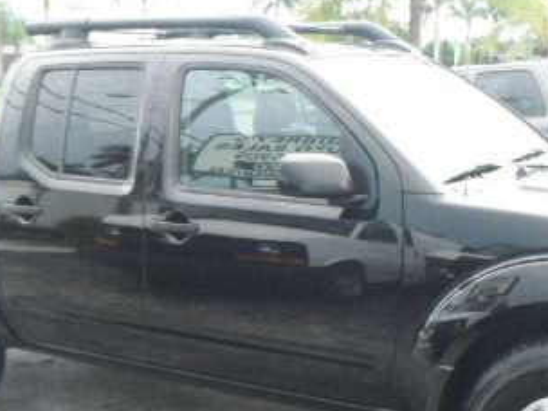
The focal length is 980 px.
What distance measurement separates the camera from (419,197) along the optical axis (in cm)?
337

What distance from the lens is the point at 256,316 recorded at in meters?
3.71

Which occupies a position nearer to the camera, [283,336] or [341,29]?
[283,336]

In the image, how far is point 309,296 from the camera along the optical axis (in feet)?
11.7

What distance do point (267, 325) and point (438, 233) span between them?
30.8 inches

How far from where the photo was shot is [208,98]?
154 inches

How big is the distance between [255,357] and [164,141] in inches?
36.9

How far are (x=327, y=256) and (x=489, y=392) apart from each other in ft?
2.49

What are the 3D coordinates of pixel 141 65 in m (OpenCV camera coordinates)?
(-0.54, -0.57, 4.11)

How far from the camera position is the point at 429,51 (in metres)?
64.6

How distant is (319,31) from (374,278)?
5.74ft

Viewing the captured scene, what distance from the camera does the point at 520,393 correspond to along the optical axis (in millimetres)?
3122

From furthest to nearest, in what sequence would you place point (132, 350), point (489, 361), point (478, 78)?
point (478, 78) > point (132, 350) > point (489, 361)

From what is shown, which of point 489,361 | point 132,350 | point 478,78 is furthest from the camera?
point 478,78

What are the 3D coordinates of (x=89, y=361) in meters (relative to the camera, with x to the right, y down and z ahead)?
(-0.82, 0.70, 4.36)

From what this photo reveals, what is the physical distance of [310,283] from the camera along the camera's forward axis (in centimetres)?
355

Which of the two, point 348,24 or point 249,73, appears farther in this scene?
point 348,24

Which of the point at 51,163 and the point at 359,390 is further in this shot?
the point at 51,163

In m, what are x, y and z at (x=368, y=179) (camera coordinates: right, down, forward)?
(0.34, -0.09, 3.46)

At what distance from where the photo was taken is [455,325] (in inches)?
126

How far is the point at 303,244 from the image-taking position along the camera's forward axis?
11.7 ft

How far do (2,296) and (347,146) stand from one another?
73.6 inches

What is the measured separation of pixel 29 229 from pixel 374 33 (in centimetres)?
185
